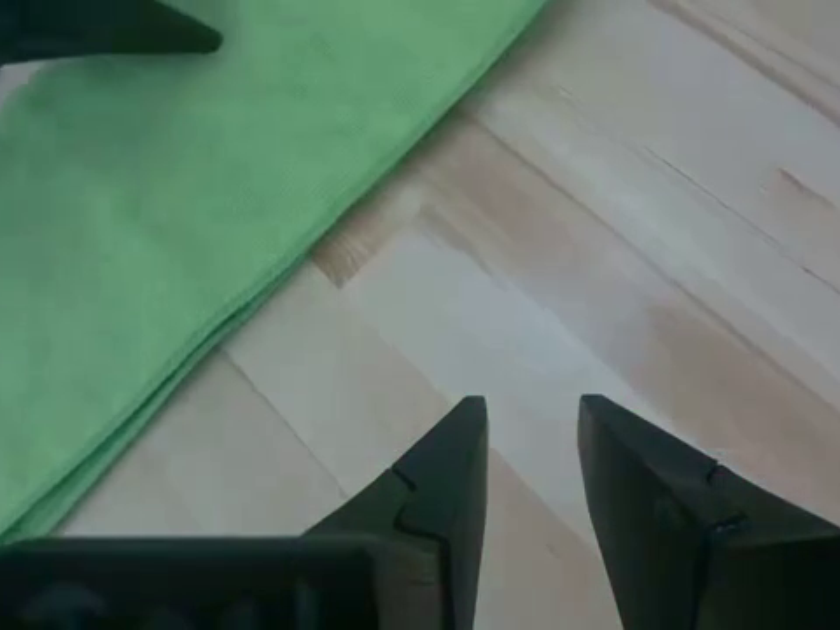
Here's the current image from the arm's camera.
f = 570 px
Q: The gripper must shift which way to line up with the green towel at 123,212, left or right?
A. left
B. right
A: A. left
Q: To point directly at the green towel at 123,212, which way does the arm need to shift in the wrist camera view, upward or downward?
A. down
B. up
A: B. up
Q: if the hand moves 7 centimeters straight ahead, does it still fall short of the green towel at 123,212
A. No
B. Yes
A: B. Yes
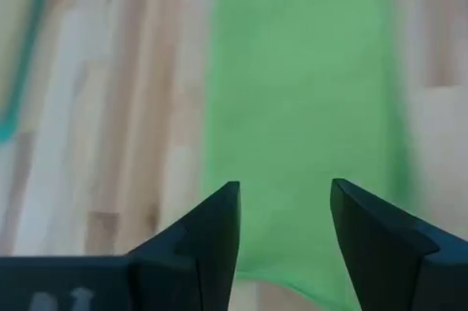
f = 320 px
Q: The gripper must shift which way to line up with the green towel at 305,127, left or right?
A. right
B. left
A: A. right
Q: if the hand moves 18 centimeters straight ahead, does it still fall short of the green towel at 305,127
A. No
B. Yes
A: A. No
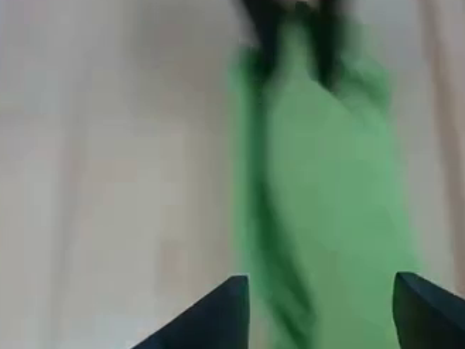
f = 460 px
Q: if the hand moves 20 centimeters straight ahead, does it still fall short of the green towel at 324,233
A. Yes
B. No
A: B. No
